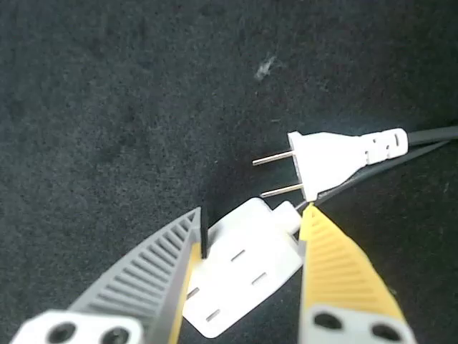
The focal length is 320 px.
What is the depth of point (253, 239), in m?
0.12
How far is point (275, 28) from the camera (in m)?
0.11
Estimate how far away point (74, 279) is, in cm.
14.3
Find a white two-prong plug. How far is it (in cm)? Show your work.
Pixel: (328, 158)
Opposite edges: (329, 133), (331, 188)
Span in the image = √((331 - 329)² + (188 - 133)²) = 55 px
Real span ≈ 2.0 cm
Depth = focal length × real span / span in the image = 320 × 2.0 / 55 = 11.6 cm
